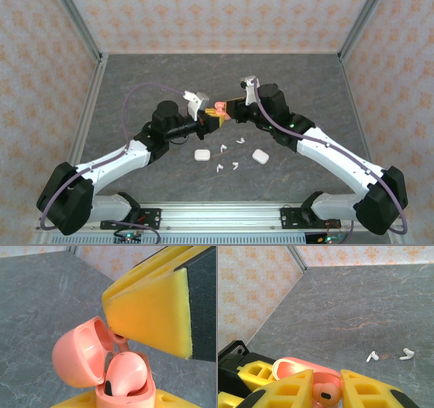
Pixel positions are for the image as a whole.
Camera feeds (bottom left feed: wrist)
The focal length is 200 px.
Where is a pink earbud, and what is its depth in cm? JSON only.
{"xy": [126, 375], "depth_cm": 6.7}
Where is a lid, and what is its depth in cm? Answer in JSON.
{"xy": [77, 357], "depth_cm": 5.9}
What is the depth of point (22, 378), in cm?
31.6
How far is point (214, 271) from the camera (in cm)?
6.6
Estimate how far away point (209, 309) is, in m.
0.071
